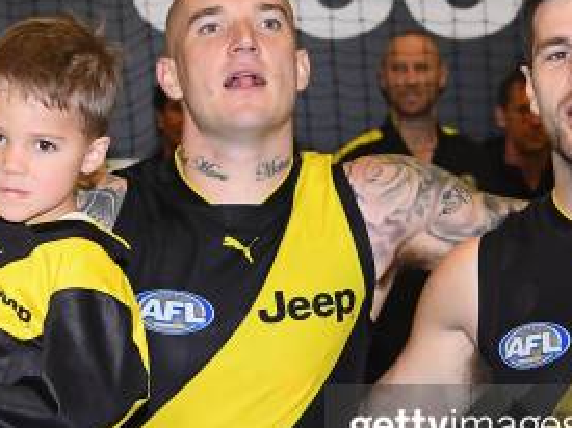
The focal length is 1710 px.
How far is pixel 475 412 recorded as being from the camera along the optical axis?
13.1 ft

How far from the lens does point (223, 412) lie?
376 cm

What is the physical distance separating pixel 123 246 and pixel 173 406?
0.48 metres

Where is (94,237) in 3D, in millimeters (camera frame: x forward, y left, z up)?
(3390, 380, -47)

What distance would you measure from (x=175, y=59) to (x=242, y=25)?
0.74 ft

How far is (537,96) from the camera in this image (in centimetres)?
386

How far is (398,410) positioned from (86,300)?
3.53ft

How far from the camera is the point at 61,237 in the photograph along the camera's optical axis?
333 cm

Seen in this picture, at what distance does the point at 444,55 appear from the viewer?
7852 millimetres

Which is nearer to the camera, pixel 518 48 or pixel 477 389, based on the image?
pixel 477 389

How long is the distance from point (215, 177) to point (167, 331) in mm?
425

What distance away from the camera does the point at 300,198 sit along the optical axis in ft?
13.1

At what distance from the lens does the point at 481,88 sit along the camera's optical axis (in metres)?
7.88

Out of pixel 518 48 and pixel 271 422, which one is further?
pixel 518 48

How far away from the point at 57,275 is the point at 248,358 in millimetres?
672

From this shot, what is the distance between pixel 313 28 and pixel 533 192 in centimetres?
150

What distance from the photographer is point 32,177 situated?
135 inches

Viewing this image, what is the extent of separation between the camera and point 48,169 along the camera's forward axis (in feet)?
11.3

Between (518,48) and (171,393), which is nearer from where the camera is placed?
(171,393)

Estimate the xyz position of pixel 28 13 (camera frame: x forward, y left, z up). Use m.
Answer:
(7.87, 1.18, 0.92)

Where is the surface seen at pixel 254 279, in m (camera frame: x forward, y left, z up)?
(3.86, 0.07, -0.15)
